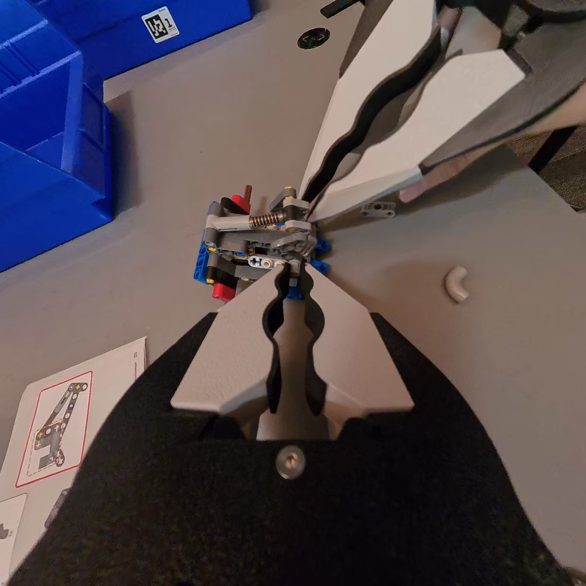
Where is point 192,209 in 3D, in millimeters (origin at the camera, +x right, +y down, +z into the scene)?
(-88, -73, 216)

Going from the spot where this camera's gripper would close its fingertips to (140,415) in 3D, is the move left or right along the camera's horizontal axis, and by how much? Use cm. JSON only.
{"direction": "left", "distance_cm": 3.8}

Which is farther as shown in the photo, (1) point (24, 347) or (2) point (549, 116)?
(1) point (24, 347)

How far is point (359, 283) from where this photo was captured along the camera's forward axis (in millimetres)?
158

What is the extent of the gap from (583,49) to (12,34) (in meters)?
0.437

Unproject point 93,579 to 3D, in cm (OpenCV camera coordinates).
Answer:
(-3.0, 4.3, 3.7)

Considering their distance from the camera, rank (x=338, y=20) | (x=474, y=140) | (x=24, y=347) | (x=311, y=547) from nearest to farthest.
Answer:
(x=311, y=547) → (x=474, y=140) → (x=24, y=347) → (x=338, y=20)

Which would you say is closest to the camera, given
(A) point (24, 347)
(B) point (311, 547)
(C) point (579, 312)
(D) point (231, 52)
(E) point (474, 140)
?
(B) point (311, 547)

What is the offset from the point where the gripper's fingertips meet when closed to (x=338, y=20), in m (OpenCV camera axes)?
(0.049, -0.281, 0.114)

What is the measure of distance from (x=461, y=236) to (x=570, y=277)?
2.22 inches

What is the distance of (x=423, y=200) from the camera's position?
0.169 meters

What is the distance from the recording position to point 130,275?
0.205 m

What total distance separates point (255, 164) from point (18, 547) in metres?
0.290

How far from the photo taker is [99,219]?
0.225 m

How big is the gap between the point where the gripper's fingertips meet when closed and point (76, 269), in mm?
206

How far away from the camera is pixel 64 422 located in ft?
0.543

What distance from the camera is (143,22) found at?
0.352 meters

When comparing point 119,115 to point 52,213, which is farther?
point 119,115

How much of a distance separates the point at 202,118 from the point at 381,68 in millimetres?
218

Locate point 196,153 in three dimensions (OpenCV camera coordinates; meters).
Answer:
(-0.095, -0.137, 0.242)

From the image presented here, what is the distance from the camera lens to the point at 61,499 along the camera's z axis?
0.142 metres

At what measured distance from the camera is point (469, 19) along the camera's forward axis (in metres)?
0.105

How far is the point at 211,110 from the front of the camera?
0.260 meters

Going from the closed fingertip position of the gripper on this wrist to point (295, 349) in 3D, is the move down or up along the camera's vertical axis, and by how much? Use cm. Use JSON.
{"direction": "down", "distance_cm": 5.0}

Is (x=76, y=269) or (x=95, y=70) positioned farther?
(x=95, y=70)

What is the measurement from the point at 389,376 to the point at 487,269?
4.65 inches

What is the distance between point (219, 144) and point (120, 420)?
0.252 meters
